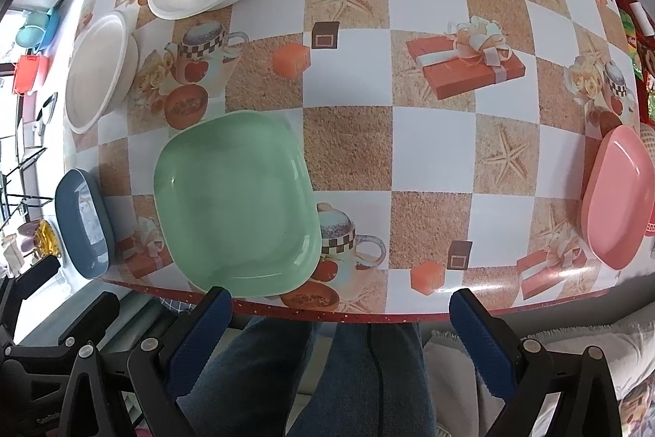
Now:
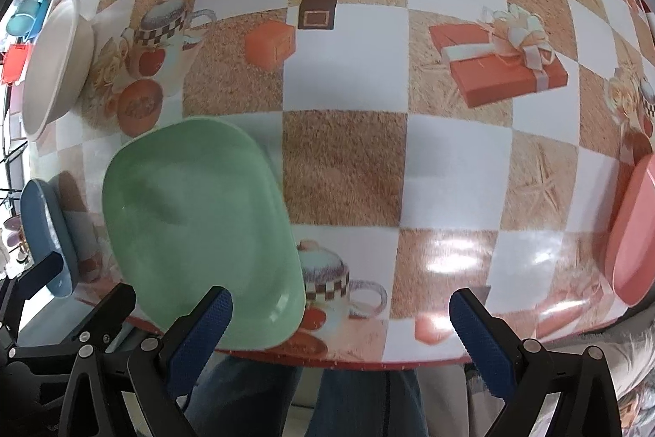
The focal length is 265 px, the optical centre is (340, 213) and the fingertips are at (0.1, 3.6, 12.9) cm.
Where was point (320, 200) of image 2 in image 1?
[331, 171]
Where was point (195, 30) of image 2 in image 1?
[232, 47]
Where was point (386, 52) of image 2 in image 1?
[375, 63]
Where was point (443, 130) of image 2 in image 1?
[421, 117]
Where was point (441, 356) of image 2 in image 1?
[436, 309]
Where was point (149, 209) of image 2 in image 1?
[195, 188]
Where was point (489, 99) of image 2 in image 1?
[456, 91]
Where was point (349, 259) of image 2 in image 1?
[354, 217]
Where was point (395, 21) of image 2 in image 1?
[381, 39]
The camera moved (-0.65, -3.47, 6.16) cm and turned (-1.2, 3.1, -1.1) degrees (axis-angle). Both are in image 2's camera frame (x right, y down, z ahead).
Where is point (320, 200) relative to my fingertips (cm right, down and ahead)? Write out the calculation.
Same point in image 1: (331, 171)
Lens distortion: small
Without the rotation = (331, 171) rotated by (1.2, -3.1, 1.1) degrees = (317, 165)
Parallax in y = 165 − 200 = -35 px
Pixels from centre = 165 − 213 = -48 px
Depth = (focal length × move down − pixels from centre × move ahead) ÷ parallax = (265 × (-3.47) − (-48) × 6.16) ÷ (-35) = (-919.55 − (-295.68)) ÷ (-35) = -623.87 ÷ (-35) = 17.8 cm
Right of the camera = (x − centre x) × depth ÷ focal length = (320 − 340) × 17.8 ÷ 265 = -1.3 cm
Down from the camera = (y − centre y) × depth ÷ focal length = (200 − 213) × 17.8 ÷ 265 = -0.9 cm
From the fingertips = (right, down, depth) − fingertips = (-1.3, -0.9, 17.8) − (0.1, 3.6, 12.9) = (-1.4, -4.5, 4.9) cm
Would closing now pinch that exact spot? no
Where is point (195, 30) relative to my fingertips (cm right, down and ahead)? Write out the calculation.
Same point in image 1: (232, 47)
Lens distortion: too large to triangulate
Depth by eye ≈ 14.5 cm
Right of the camera ≈ -11.2 cm
Down from the camera ≈ -14.2 cm
From the fingertips = (right, down, depth) − fingertips = (-11.2, -14.2, 14.5) − (0.1, 3.6, 12.9) = (-11.3, -17.8, 1.6) cm
Would closing now pinch that exact spot? no
